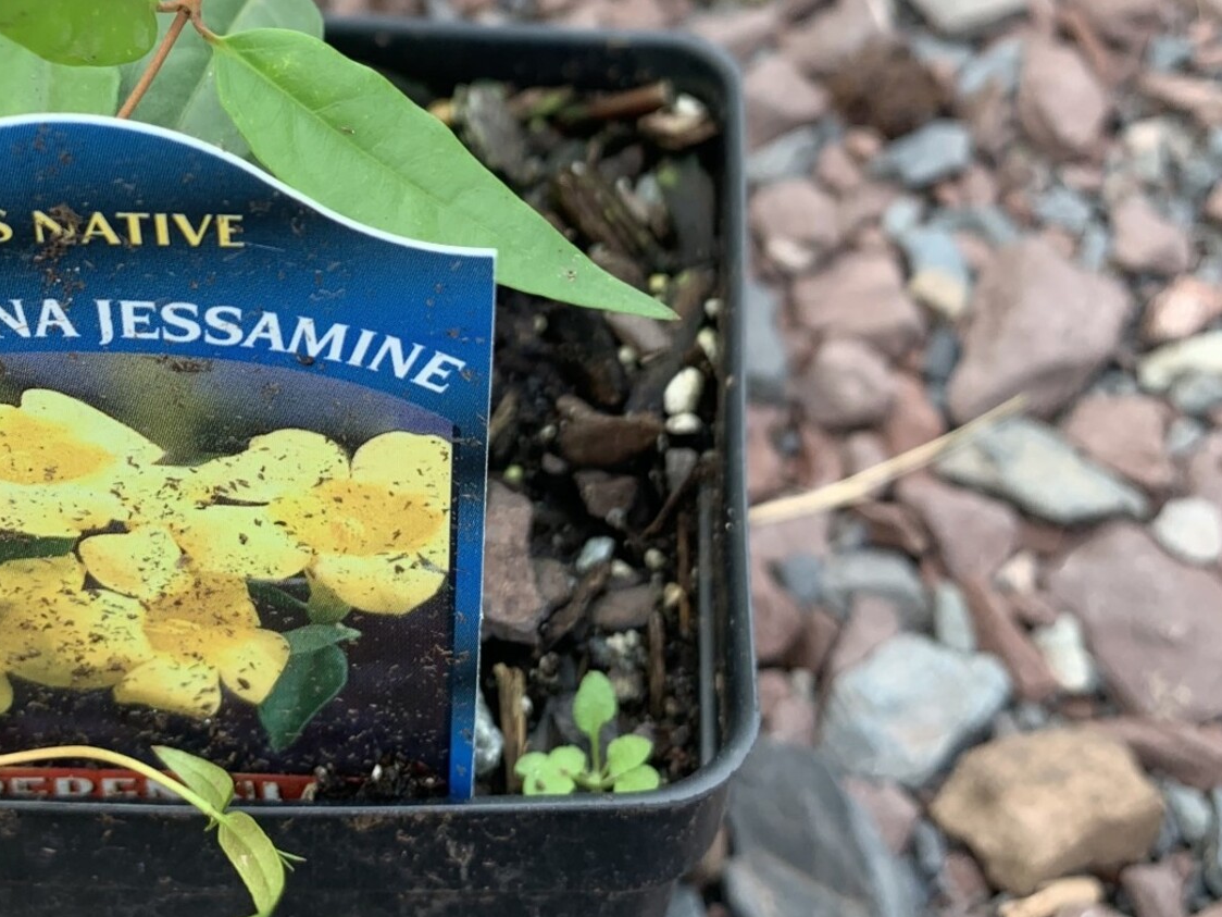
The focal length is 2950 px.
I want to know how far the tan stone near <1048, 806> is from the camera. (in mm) Close to 381 mm.
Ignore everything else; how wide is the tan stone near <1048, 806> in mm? 20 mm or so.
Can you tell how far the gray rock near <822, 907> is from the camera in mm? 370 mm or so.
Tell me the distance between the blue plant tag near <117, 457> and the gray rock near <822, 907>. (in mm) I'd say 147 mm.
